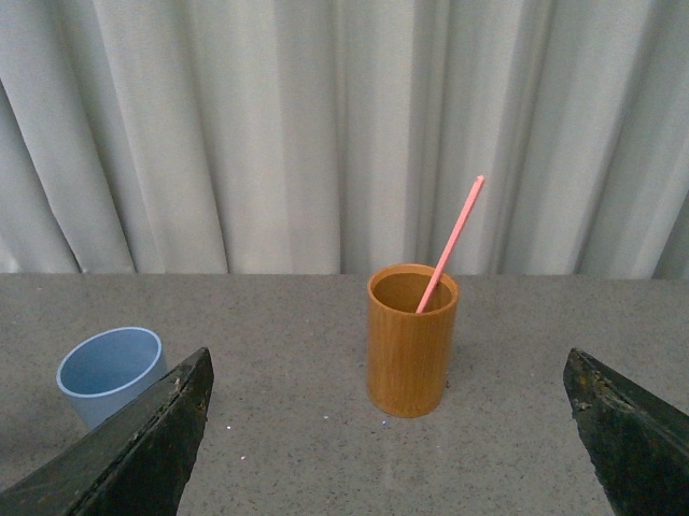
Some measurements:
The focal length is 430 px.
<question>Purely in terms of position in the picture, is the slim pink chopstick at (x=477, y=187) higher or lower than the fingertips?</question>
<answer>higher</answer>
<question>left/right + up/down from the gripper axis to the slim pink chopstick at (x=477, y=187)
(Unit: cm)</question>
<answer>right: 11.2 centimeters, down: 6.6 centimeters</answer>
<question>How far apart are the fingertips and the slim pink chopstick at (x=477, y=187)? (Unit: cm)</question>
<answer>approx 32.4 centimeters</answer>
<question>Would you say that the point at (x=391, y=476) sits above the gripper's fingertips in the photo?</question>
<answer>no</answer>
